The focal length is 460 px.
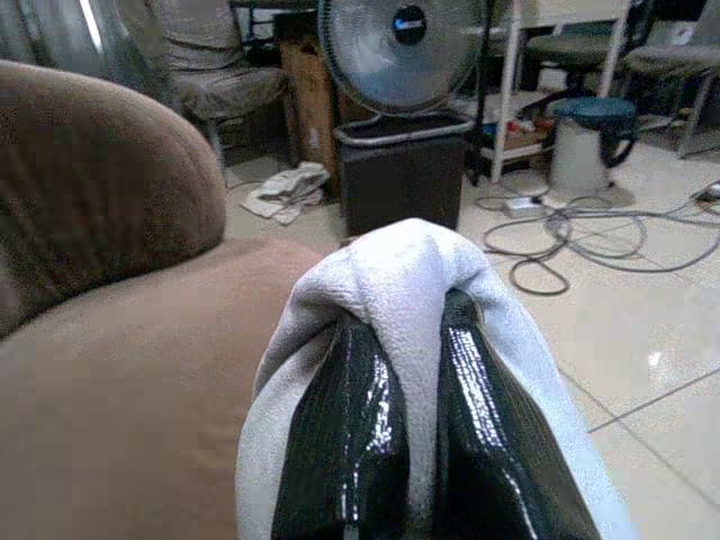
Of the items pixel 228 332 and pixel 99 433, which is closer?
pixel 99 433

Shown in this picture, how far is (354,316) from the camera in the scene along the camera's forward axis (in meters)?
0.075

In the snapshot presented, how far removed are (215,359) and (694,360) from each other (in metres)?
1.002

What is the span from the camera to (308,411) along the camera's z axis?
0.210 ft

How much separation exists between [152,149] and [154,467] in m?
0.440

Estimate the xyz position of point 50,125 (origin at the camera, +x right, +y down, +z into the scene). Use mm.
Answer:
(-388, -180, 569)

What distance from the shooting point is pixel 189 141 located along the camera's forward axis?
0.670 m

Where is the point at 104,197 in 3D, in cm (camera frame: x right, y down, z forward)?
(-34.4, -9.6, 60.8)

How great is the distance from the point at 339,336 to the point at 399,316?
0.010 meters

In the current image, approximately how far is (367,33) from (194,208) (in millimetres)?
794

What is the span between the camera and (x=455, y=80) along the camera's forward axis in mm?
1311

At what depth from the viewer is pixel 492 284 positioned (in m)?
0.105

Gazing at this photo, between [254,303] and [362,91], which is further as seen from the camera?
[362,91]

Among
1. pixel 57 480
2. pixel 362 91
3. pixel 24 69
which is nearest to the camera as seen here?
pixel 57 480

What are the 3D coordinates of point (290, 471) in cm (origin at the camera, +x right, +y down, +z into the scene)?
(-1.0, 2.7, 6.1)

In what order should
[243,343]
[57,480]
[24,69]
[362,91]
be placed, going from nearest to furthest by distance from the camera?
[57,480] → [243,343] → [24,69] → [362,91]

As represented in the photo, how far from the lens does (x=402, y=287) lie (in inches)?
2.89

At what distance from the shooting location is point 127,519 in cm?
31.0

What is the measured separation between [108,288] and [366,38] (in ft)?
3.075

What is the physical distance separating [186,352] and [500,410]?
440 millimetres

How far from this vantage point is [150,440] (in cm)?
36.2

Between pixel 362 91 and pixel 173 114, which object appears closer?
pixel 173 114

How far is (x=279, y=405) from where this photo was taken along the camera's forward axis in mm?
95
